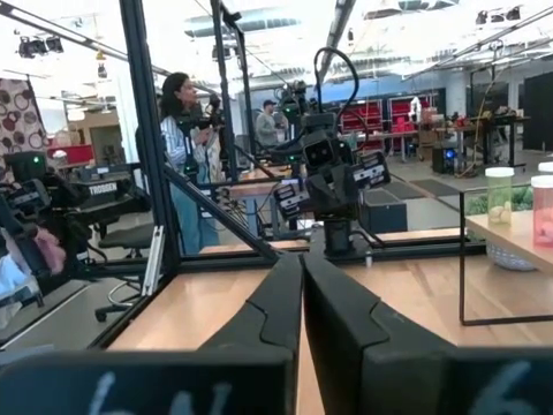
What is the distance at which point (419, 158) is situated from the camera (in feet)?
17.856

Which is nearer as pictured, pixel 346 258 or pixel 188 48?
pixel 346 258

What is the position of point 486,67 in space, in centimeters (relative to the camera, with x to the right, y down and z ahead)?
(286.3, -190.7, 502.3)

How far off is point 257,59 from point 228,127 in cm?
253.6

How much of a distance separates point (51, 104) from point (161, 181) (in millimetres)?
4090

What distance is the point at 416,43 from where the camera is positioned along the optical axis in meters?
4.843

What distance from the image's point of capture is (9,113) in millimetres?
2520

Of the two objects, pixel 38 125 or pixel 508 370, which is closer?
pixel 508 370

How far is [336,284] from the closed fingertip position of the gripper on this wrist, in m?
0.028

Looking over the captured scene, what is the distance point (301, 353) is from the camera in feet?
1.490

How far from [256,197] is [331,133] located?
156.7 centimetres

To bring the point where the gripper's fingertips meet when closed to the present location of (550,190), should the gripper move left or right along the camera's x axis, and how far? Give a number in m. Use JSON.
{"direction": "right", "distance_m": 0.237}

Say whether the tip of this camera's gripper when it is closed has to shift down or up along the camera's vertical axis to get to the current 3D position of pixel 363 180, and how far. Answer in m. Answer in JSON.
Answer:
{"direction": "up", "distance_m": 0.063}

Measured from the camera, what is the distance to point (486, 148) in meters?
5.252

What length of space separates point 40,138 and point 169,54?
2.020m

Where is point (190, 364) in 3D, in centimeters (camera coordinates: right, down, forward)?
(-0.8, 1.4, 3.3)

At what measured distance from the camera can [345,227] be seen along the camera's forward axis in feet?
2.480

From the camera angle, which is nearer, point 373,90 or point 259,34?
point 259,34

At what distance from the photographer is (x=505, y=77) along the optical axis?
16.838ft

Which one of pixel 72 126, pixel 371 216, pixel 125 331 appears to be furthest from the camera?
pixel 72 126

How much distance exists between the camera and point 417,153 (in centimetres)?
542.3

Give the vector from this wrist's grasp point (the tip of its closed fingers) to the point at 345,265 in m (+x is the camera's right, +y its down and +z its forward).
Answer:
(0.129, 0.099, 0.638)

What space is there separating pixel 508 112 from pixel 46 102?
581.2cm

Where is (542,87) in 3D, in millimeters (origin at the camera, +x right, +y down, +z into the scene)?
(3595, -1629, 4992)

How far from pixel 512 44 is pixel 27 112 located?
5681 mm

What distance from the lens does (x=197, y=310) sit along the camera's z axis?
0.611m

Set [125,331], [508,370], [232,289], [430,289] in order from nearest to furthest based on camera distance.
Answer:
[508,370], [125,331], [430,289], [232,289]
